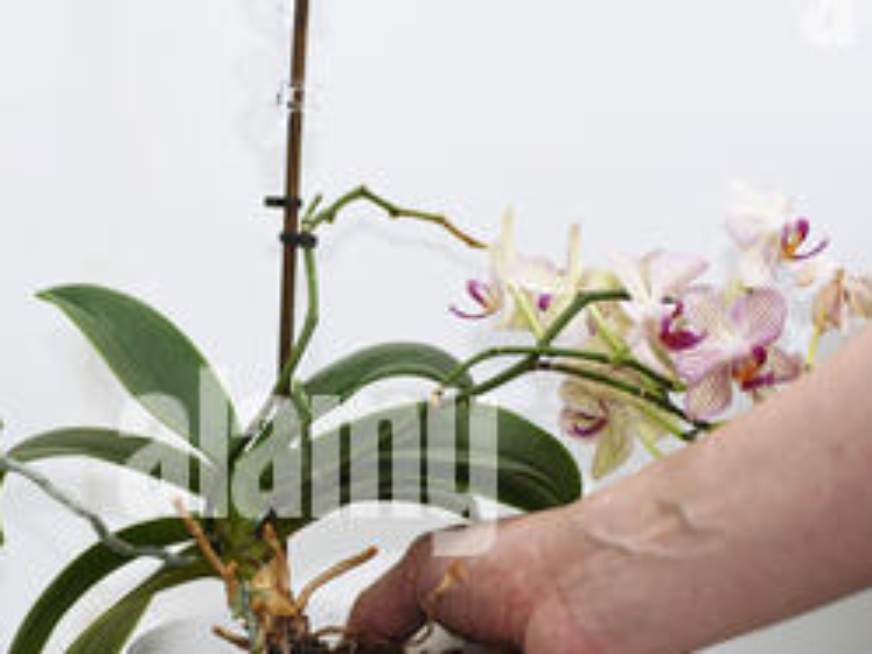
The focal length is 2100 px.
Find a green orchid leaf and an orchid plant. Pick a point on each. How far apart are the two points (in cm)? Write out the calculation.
Green orchid leaf: pixel (432, 459), depth ≈ 71.9 cm
Orchid plant: pixel (390, 452), depth ≈ 70.9 cm
Gap in the image plane ≈ 1.5 cm
Depth gap = 71.9 − 70.9 = 1.0 cm
Straight-line distance = √(gap in the image plane² + depth gap²) = √(1.5² + 1.0²) = 1.8 cm
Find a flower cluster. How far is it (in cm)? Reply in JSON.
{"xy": [674, 323], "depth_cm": 72.0}
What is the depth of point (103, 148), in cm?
92.1
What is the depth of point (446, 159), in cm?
87.7
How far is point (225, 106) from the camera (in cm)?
91.6
